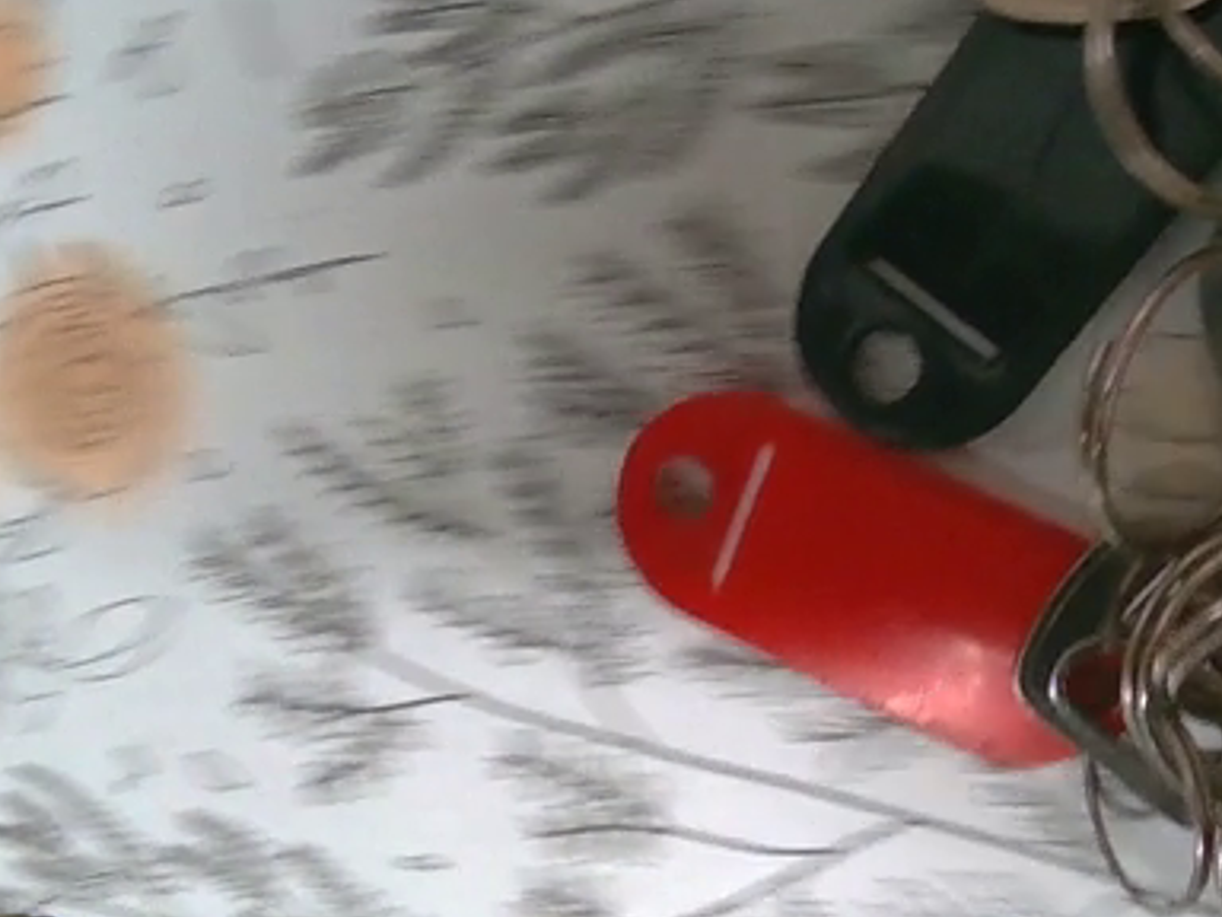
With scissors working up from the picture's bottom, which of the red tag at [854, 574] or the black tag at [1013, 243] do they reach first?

the red tag

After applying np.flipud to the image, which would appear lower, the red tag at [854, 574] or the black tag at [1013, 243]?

the black tag

